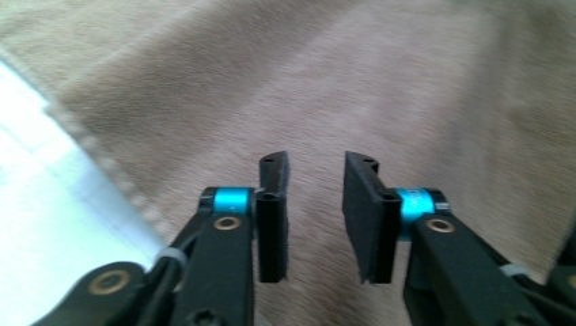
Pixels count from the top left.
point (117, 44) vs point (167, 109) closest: Point (167, 109).
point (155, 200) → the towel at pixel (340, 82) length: 5.0 inches.
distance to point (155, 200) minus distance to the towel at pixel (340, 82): -2.1 inches.
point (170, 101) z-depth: 6.6 inches.
